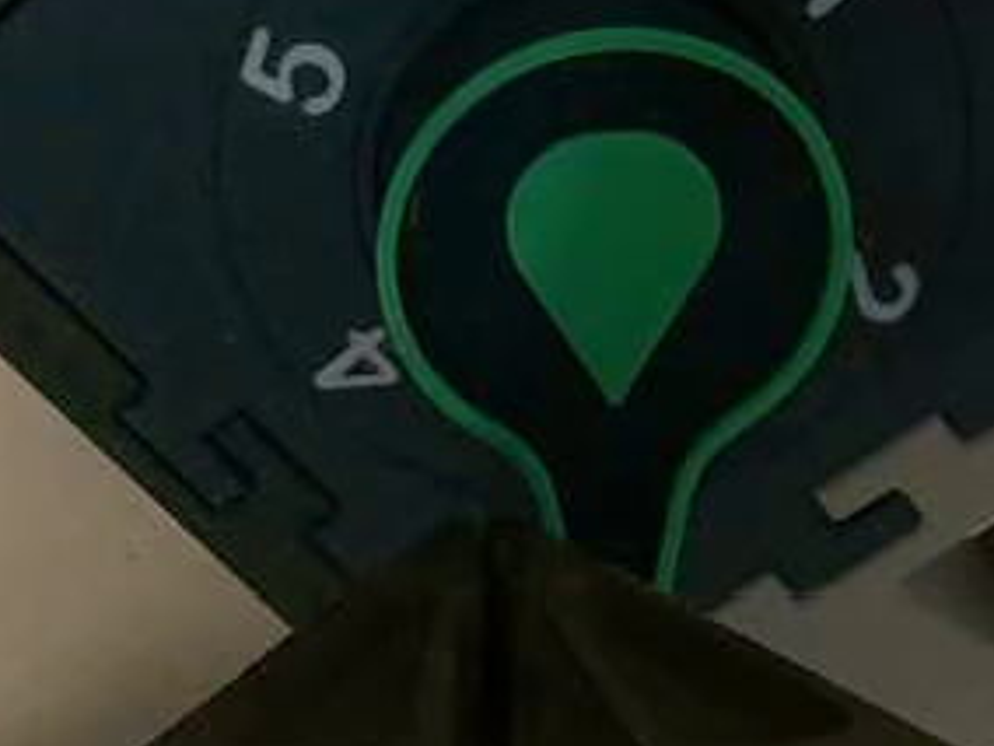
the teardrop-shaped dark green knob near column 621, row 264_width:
4.1 centimetres
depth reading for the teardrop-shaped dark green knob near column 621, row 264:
12.9 centimetres
